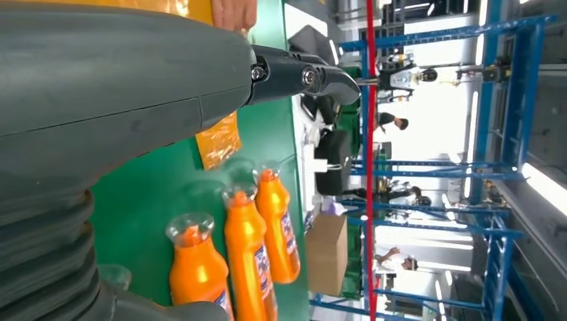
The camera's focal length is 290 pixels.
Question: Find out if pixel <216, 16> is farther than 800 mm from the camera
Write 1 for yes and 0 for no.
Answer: 0

